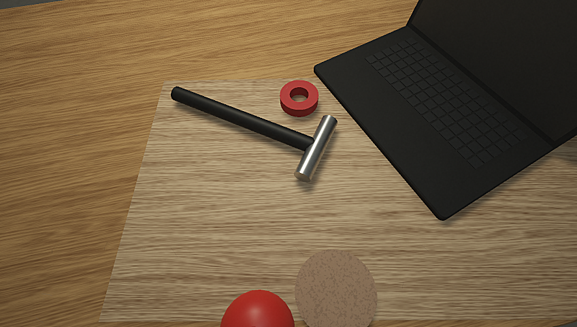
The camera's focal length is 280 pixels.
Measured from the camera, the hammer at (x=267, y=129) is 43.2 cm away.
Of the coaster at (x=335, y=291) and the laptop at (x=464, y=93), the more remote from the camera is the laptop.
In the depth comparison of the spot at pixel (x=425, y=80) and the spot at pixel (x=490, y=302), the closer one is the spot at pixel (x=490, y=302).
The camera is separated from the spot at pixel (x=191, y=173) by 42.5 cm.
